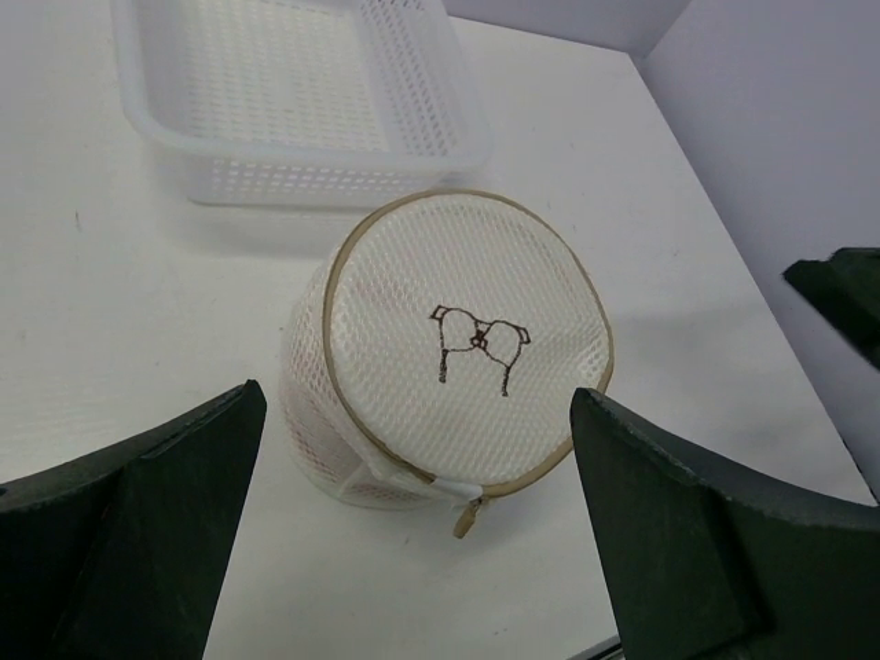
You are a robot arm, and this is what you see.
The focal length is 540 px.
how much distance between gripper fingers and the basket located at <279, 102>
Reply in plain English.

It's 17.6 inches.

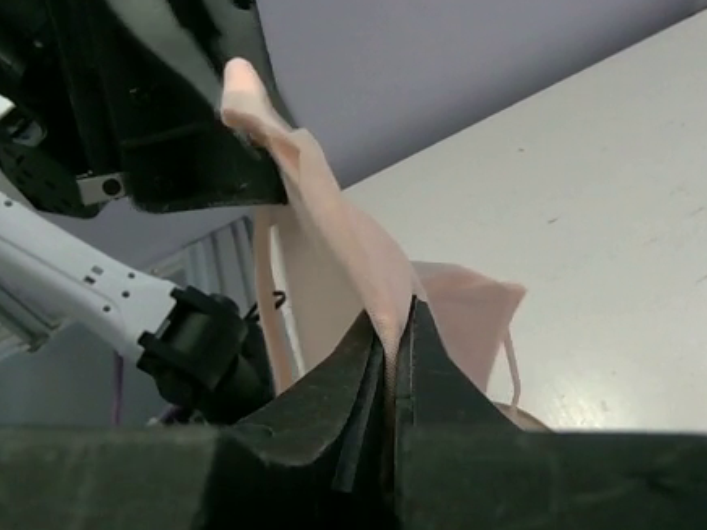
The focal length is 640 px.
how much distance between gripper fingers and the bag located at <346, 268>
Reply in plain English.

It's 0.7 inches.

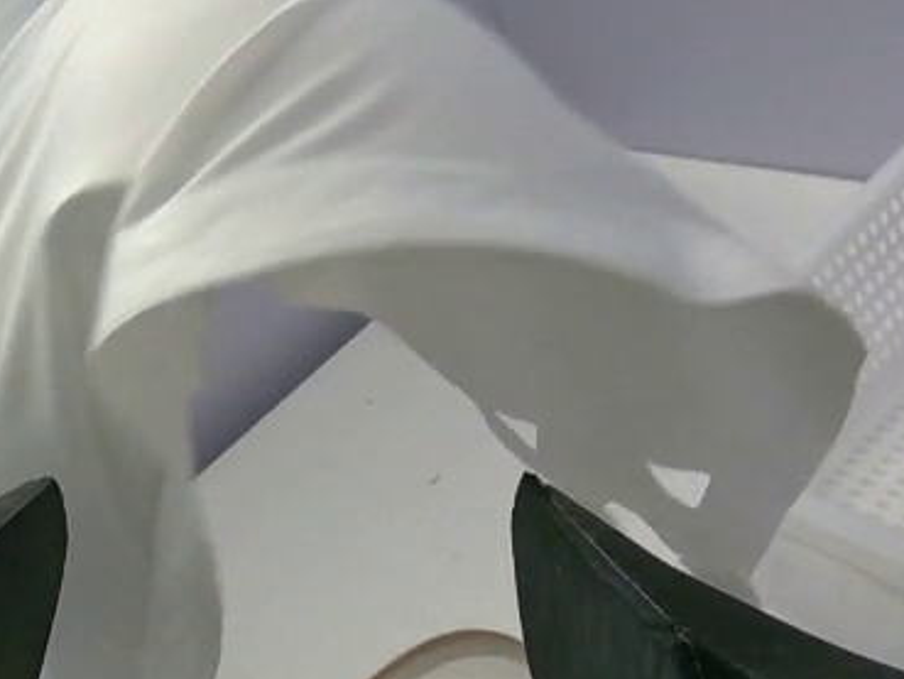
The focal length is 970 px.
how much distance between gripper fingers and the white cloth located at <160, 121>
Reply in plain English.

It's 2.7 inches.

